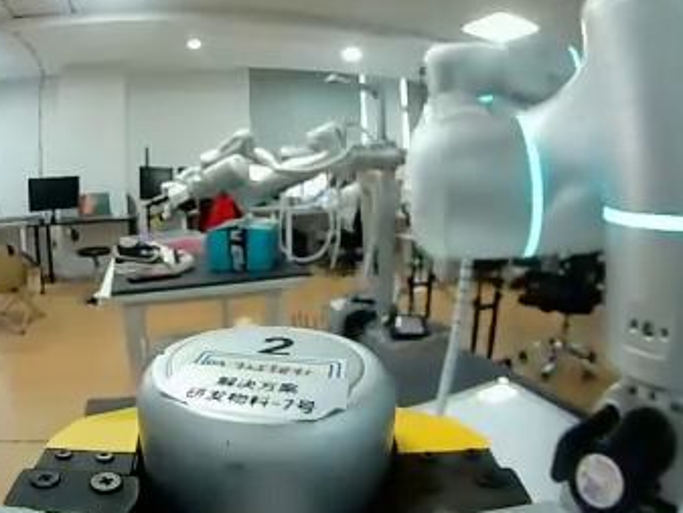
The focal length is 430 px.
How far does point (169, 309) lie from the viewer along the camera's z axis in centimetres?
326.1

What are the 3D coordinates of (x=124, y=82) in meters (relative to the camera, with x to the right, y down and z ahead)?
(-2.379, -1.951, 4.061)

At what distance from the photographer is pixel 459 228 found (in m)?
0.237

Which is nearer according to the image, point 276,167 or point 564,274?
point 276,167

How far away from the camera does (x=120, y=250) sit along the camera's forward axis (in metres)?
1.461

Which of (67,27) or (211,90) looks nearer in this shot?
(67,27)

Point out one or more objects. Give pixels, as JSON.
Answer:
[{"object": "inspection probe", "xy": [266, 479]}]

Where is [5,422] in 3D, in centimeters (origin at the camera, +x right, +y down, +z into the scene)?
(-157.1, 85.4, 148.4)

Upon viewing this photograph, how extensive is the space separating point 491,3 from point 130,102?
3887 millimetres

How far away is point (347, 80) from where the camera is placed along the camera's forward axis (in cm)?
511.0

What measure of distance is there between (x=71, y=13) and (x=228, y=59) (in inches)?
77.84

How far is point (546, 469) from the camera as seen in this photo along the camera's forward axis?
425 mm

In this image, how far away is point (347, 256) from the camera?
4.582 meters

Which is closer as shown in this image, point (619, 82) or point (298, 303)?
point (619, 82)

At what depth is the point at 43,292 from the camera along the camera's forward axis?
368.8cm

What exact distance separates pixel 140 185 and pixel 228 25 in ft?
6.190

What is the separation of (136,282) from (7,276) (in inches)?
82.11

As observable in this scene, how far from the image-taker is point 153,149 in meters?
4.336
